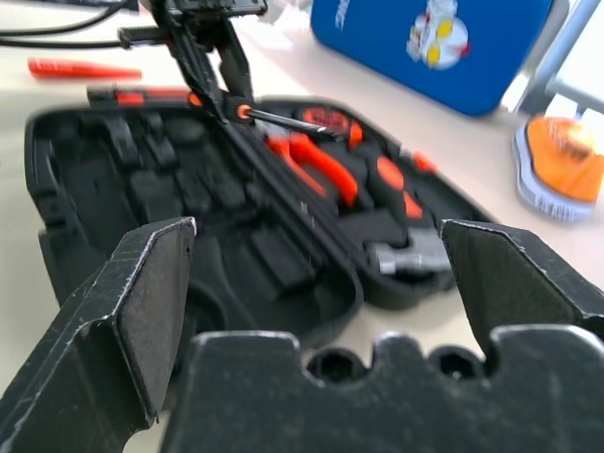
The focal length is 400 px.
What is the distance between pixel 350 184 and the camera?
0.30 metres

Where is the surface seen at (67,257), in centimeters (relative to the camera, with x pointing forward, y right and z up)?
(18.7, -11.3, -1.5)

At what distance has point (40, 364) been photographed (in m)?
0.05

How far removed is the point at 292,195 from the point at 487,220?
0.509 feet

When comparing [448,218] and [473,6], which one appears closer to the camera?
[448,218]

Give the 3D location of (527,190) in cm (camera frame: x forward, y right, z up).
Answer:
(39.6, 22.5, 3.6)

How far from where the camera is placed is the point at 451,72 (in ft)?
1.85

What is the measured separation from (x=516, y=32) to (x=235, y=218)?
0.47 meters

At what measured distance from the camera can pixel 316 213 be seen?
0.858 feet

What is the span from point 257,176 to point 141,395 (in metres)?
0.23

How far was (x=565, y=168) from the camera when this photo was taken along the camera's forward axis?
403mm

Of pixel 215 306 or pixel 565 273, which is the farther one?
pixel 215 306

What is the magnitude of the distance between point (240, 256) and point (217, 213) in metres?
0.04

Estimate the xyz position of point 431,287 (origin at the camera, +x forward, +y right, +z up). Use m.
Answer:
(0.236, 0.076, -0.036)

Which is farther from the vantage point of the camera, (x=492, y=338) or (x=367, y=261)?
(x=367, y=261)

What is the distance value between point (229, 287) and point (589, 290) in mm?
160

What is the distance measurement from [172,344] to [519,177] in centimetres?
43.8

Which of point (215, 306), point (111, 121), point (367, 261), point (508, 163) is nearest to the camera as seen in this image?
point (215, 306)

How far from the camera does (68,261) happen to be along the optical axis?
18.5 cm

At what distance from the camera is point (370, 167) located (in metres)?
0.33

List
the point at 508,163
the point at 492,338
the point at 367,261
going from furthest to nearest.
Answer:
the point at 508,163 → the point at 367,261 → the point at 492,338

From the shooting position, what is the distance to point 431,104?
1.982 ft

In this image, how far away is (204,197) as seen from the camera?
0.26m
